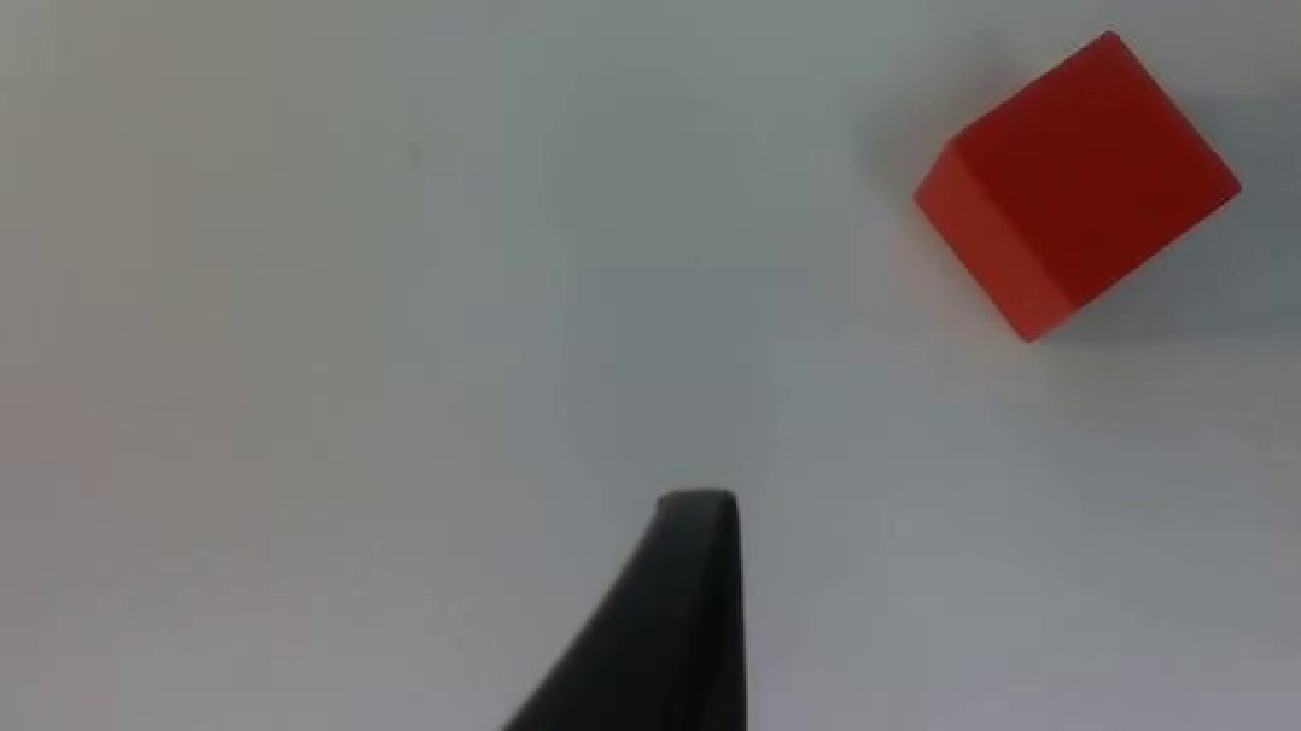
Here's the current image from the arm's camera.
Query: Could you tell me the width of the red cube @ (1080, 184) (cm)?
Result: About 6.5cm
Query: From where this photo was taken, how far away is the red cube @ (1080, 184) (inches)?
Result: About 13.1in
